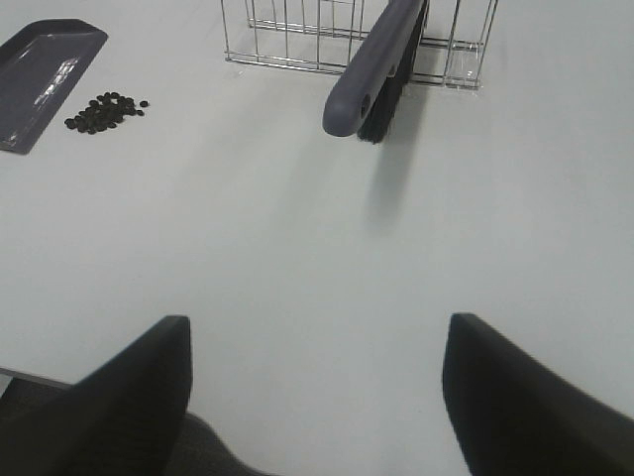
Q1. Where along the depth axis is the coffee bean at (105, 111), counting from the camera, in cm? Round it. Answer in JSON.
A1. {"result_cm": 53}

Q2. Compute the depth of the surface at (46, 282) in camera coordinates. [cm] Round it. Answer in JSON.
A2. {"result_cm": 40}

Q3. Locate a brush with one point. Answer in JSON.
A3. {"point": [376, 69]}

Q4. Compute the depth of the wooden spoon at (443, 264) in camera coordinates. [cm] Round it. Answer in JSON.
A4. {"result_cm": null}

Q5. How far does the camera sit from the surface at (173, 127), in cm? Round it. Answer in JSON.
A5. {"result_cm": 52}

